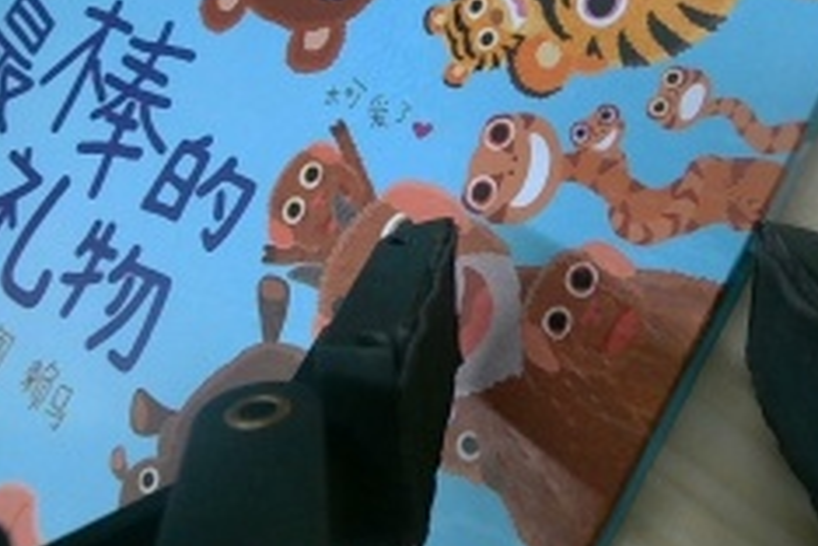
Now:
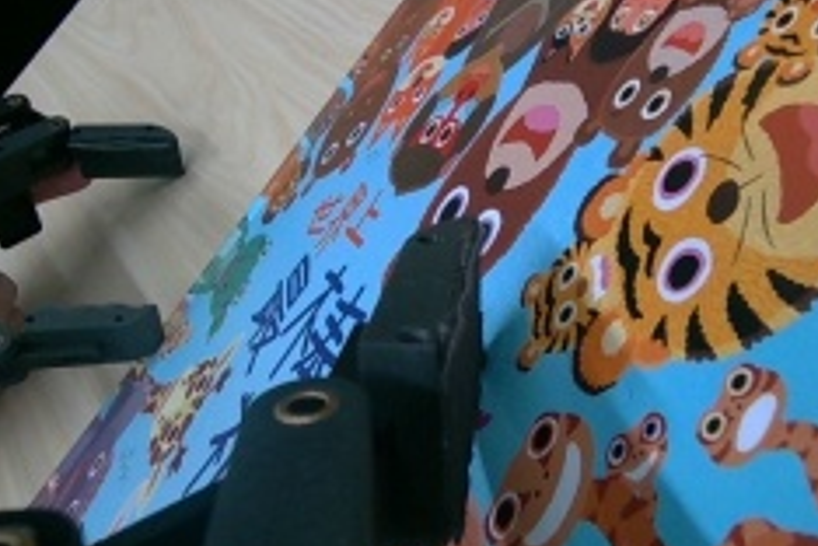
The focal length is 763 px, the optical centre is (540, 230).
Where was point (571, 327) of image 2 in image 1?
moved
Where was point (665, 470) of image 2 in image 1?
moved
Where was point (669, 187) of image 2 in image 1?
moved
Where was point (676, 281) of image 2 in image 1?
moved
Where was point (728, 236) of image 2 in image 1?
moved
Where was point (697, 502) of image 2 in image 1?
moved
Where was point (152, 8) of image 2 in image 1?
out of view
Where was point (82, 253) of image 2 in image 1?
out of view
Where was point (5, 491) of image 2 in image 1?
out of view
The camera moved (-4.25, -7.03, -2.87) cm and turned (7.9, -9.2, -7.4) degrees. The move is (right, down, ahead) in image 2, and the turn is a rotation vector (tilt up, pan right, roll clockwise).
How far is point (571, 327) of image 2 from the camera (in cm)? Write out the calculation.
Same point in image 1: it moved, so can't triangulate
Depth ≈ 9.3 cm
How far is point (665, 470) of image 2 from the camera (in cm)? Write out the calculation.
Same point in image 1: it moved, so can't triangulate
Depth ≈ 7.2 cm
